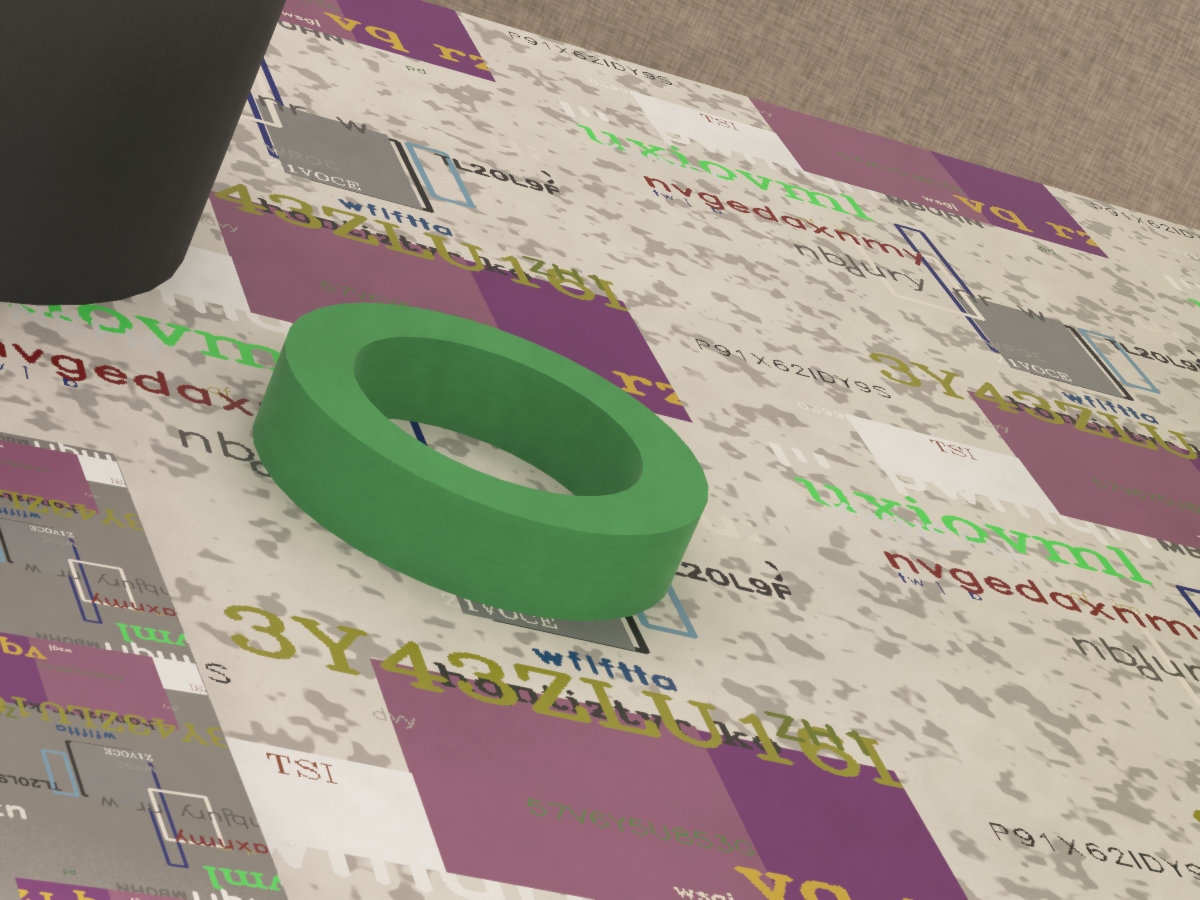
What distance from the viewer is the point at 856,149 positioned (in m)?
1.21

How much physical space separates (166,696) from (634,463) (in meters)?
0.20

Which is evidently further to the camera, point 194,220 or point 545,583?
point 194,220

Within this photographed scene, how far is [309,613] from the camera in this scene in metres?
0.71

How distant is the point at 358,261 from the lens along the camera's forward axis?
91.3 cm

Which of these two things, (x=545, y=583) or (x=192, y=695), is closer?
(x=192, y=695)

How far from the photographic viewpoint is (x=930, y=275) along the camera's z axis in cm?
110.7

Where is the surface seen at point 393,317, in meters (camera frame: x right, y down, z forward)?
(-0.052, -0.034, 0.818)

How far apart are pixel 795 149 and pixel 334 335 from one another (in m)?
0.42

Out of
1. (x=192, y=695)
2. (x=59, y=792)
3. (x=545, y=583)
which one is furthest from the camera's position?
(x=545, y=583)

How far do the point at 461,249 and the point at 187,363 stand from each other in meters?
0.17

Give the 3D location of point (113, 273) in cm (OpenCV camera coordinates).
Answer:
(-12.3, -4.5, 81.6)

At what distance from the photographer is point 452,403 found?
2.715 ft

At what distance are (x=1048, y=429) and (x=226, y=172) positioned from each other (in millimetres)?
271

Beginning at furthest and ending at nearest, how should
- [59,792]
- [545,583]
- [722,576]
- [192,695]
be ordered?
[722,576], [545,583], [192,695], [59,792]

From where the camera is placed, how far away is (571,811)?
2.220 ft

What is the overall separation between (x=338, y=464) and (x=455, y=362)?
0.08m

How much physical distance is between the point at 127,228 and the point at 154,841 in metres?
0.26

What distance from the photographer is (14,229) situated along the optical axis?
0.79m

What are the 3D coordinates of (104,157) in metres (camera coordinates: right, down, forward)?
(-0.121, -0.072, 0.789)

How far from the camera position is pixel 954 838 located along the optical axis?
733mm

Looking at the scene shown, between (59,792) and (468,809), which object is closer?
(59,792)

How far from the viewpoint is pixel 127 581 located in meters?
0.67
